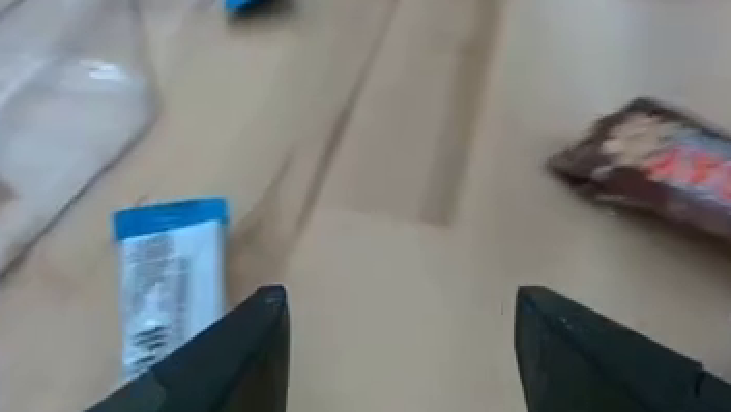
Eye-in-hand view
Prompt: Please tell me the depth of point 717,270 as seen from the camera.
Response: 18.8 cm

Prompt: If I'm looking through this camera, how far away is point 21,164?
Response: 23.0 cm

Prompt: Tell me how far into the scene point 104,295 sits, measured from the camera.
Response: 19.3 cm

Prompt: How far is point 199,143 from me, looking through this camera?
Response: 23.3 cm

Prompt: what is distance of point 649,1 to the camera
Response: 27.5 cm

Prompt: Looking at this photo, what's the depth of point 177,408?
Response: 6.5 cm

